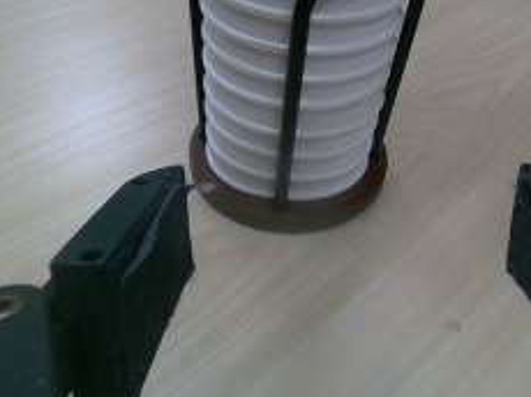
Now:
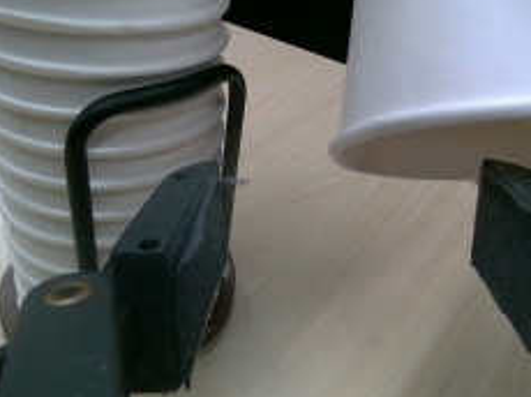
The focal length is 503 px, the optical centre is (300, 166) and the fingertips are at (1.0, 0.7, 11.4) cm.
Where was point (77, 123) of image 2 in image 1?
out of view
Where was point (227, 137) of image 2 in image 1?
[407, 17]
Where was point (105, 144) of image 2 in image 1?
[322, 10]
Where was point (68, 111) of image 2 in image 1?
out of view
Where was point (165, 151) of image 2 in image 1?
[364, 22]
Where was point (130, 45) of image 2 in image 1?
out of view
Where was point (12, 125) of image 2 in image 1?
out of view
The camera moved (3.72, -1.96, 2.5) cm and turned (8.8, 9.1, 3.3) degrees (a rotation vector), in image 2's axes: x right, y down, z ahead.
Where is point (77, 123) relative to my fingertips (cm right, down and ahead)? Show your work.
Same point in image 1: out of view, so can't triangulate
Estimated depth ≈ 14.3 cm
Right of the camera = (x - centre x) * depth / focal length = (77 - 300) * 14.3 / 503 = -6.3 cm
Down from the camera = (y - centre y) * depth / focal length = (123 - 166) * 14.3 / 503 = -1.2 cm
From the fingertips = (right, down, depth) - fingertips = (-6.3, -1.2, 14.3) - (1.0, 0.7, 11.4) = (-7.3, -1.9, 2.9) cm
Between the fingers? no
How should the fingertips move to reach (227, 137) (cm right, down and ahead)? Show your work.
Same point in image 1: (407, 17)
Lens distortion: small
With the camera's turn undone = (407, 17) rotated by (-8.8, -9.1, -3.3) degrees = (317, 97)
Parallax in x = 317 - 227 = 90 px
Pixels from centre = 317 - 300 = 17 px
Depth = (focal length * move right - pixels from centre * move ahead) / parallax = (503 * 3.72 - 17 * 2.5) / 90 = (1871.16 - 42.5) / 90 = 1828.66 / 90 = 20.3 cm
Right of the camera = (x - centre x) * depth / focal length = (227 - 300) * 20.3 / 503 = -2.9 cm
Down from the camera = (y - centre y) * depth / focal length = (137 - 166) * 20.3 / 503 = -1.2 cm
From the fingertips = (right, down, depth) - fingertips = (-2.9, -1.2, 20.3) - (1.0, 0.7, 11.4) = (-3.9, -1.9, 8.9) cm
Between the fingers? no
